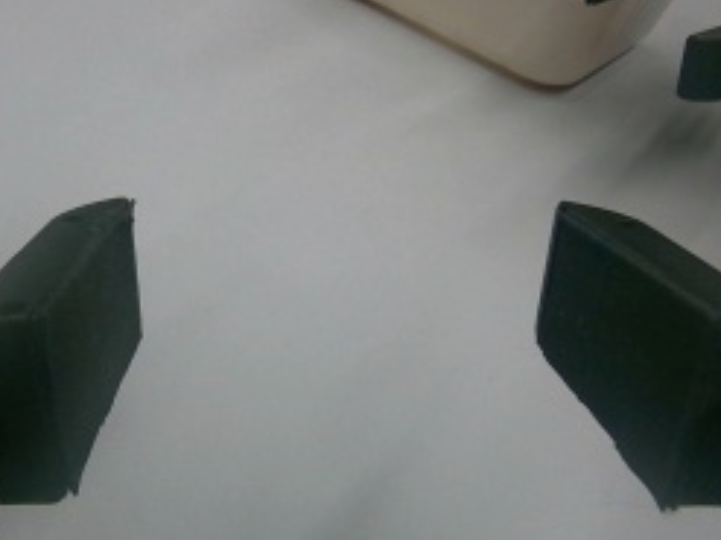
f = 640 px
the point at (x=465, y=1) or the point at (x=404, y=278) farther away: the point at (x=465, y=1)
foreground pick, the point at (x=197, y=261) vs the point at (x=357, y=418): the point at (x=357, y=418)
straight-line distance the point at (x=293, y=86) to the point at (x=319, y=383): 16 cm
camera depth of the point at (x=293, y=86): 29 cm
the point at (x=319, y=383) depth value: 18 cm
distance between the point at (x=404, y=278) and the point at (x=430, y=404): 5 cm
